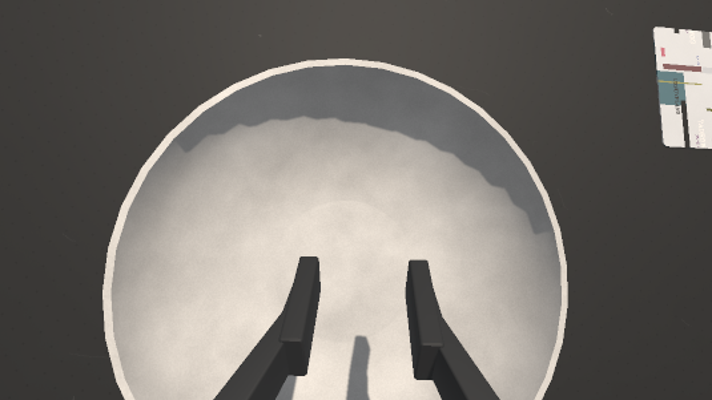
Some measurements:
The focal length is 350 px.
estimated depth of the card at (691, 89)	237 millimetres
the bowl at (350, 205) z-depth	198 millimetres
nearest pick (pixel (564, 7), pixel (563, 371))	pixel (563, 371)
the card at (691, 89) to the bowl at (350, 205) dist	252 millimetres
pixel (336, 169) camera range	196 millimetres
